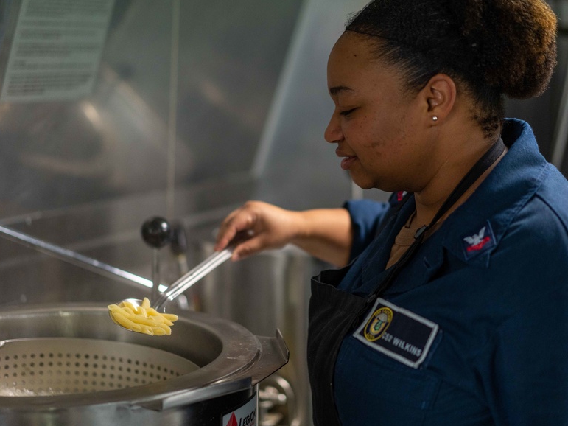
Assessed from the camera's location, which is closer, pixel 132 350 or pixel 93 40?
pixel 132 350

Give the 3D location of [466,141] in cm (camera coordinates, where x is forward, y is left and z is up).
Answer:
(92, -22, 9)

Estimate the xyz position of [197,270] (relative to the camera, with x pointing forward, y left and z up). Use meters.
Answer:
(1.20, 0.13, -0.09)

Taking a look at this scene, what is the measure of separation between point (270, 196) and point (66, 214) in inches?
34.2

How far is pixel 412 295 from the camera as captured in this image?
2.92 feet

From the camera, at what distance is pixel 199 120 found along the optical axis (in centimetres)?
211

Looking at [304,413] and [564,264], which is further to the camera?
[304,413]

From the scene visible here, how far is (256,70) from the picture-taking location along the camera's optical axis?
89.4 inches

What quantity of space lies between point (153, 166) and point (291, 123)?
606mm

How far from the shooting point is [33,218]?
1611 mm

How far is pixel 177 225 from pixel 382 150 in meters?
0.93

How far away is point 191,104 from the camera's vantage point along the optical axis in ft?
6.70

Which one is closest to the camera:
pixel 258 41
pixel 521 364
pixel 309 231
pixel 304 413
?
pixel 521 364

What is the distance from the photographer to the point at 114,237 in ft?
6.12

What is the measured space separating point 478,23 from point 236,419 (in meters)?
0.54

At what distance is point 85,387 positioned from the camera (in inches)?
45.3

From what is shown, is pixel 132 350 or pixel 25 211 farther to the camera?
pixel 25 211

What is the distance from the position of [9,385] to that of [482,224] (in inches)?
27.7

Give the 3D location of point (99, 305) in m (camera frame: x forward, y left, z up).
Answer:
(1.18, 0.28, -0.14)

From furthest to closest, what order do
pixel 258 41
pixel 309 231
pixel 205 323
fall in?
1. pixel 258 41
2. pixel 309 231
3. pixel 205 323

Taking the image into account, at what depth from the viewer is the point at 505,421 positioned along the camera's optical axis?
0.80 meters

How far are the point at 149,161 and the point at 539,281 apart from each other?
1344 millimetres

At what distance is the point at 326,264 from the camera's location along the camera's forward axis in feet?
5.91
